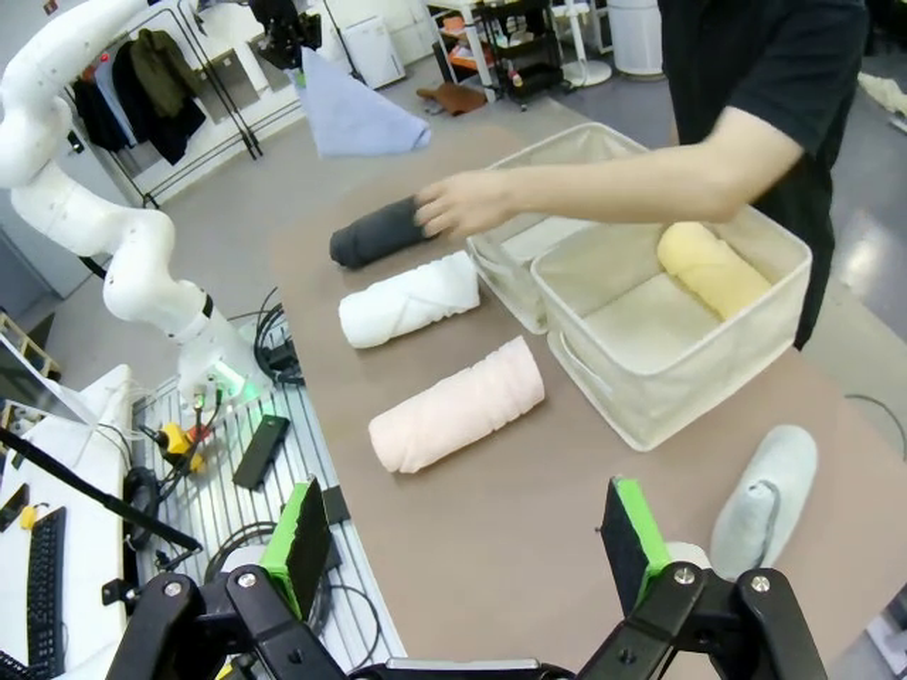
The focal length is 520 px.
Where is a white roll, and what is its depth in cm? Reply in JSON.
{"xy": [435, 291], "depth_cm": 73.1}
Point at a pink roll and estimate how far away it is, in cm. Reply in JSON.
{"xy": [474, 403], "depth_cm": 59.1}
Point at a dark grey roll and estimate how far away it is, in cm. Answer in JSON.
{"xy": [389, 230], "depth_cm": 87.6}
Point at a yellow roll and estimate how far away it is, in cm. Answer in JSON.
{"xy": [706, 265], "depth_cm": 60.3}
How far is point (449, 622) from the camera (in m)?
0.503
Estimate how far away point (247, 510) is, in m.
0.842
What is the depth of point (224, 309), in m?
2.547
